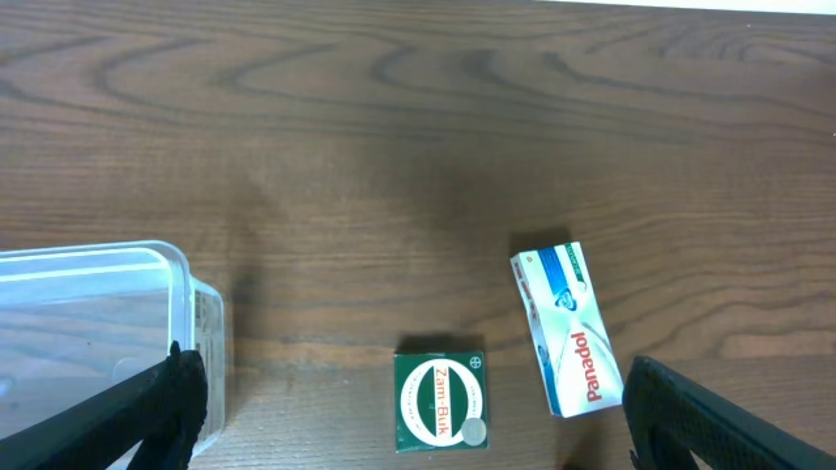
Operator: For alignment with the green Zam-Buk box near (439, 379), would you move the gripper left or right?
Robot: I'm going with right.
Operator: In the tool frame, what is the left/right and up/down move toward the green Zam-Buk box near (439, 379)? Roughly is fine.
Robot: Move the gripper 0.02 m right and 0.14 m down.
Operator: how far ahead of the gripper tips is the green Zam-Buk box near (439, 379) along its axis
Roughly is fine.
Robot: It's 0.15 m.
